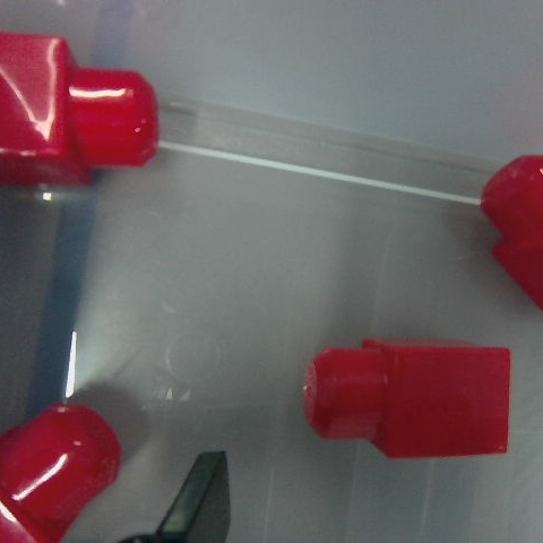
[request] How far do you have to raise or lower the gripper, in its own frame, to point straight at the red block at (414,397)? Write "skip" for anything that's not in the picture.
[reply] Up by 2.5 centimeters
